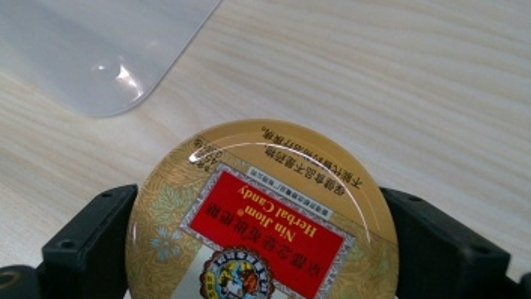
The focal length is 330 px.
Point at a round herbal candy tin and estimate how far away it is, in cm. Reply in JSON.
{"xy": [260, 256], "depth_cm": 7.8}
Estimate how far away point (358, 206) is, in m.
0.08
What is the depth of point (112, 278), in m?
0.08
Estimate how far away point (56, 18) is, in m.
0.18
